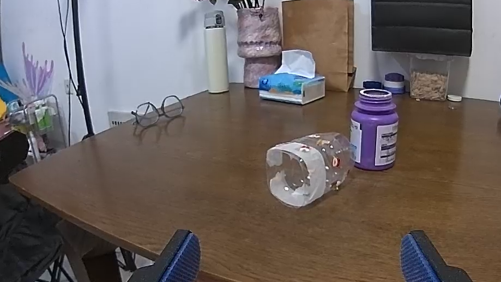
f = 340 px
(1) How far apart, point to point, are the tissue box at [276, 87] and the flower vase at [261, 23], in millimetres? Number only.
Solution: 241
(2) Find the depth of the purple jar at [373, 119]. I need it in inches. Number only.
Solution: 16.5
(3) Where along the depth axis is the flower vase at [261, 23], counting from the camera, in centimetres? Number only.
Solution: 91.6
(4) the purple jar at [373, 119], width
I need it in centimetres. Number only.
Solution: 6.1
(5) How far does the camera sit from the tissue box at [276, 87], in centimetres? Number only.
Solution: 80.7
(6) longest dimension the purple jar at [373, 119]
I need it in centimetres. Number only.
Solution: 10.7
